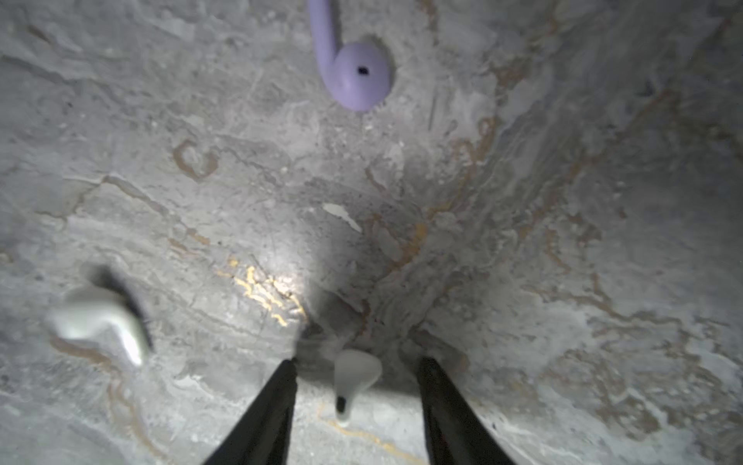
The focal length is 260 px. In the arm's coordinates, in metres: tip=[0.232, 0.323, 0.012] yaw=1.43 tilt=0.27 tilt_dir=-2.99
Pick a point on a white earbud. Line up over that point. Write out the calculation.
White earbud: at (355, 374)
Spot straight below the gripper: (354, 373)
Offset right in the picture ≈ 0.000 m
Offset up in the picture ≈ 0.002 m
Picture right, in the arm's axes = (cos(yaw), sin(yaw)) = (cos(1.43), sin(1.43)) = (0.140, 0.990)
Picture up, in the arm's axes = (-sin(yaw), cos(yaw)) = (-0.990, 0.140)
Move = offset right * picture right + offset up * picture up = 0.000 * (0.140, 0.990) + 0.002 * (-0.990, 0.140) = (-0.002, 0.000) m
Target = tip + move = (0.232, 0.323) + (-0.002, 0.000) = (0.230, 0.323) m
Length of the move = sqrt((-0.002)^2 + 0.000^2) = 0.002 m
Lined up before moving (within 0.02 m)? 0.002 < 0.02, so yes
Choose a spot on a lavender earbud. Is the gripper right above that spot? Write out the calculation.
Lavender earbud: at (353, 73)
Spot straight below the gripper: (354, 373)
Offset right in the picture ≈ 0.000 m
Offset up in the picture ≈ 0.091 m
Picture right, in the arm's axes = (cos(yaw), sin(yaw)) = (cos(1.43), sin(1.43)) = (0.140, 0.990)
Picture up, in the arm's axes = (-sin(yaw), cos(yaw)) = (-0.990, 0.140)
Move = offset right * picture right + offset up * picture up = 0.000 * (0.140, 0.990) + 0.091 * (-0.990, 0.140) = (-0.090, 0.013) m
Target = tip + move = (0.232, 0.323) + (-0.090, 0.013) = (0.142, 0.336) m
Length of the move = sqrt((-0.090)^2 + 0.013^2) = 0.091 m
Lined up (within 0.02 m)? 0.091 >= 0.02, so no
